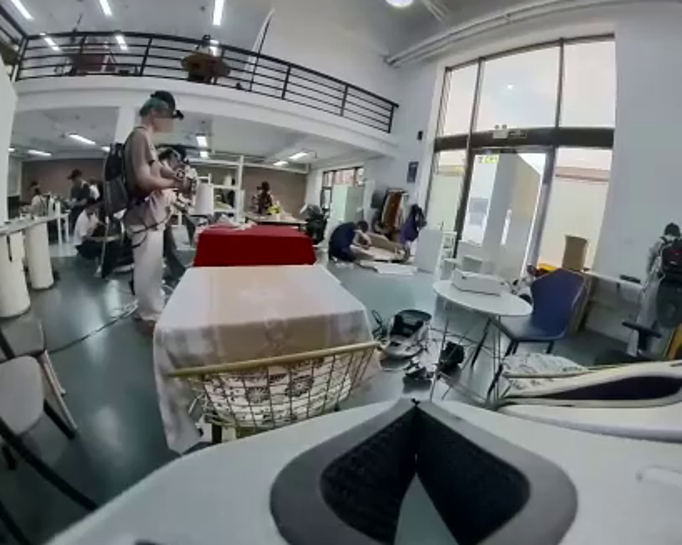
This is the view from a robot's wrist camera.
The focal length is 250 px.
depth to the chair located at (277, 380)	0.76 meters
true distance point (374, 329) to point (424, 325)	0.43 meters
